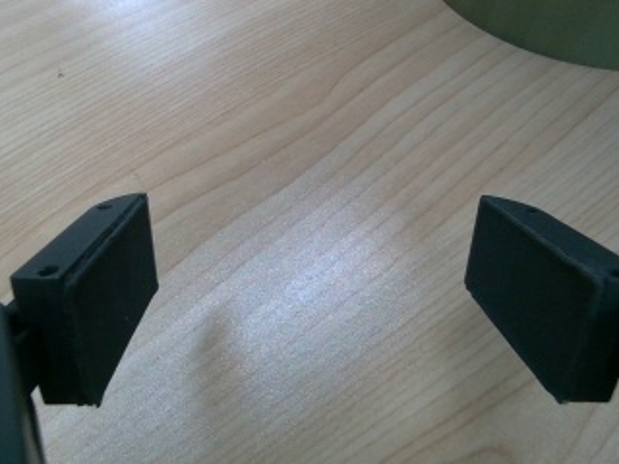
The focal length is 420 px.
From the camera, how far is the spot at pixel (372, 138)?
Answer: 15.5 cm
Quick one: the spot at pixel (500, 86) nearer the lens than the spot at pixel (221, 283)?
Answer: No
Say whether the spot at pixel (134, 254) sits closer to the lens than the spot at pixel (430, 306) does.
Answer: Yes
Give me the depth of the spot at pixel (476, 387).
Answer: 11.7 cm
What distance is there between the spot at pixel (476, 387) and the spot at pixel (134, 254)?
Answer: 9.7 cm
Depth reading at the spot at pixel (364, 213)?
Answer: 14.2 cm
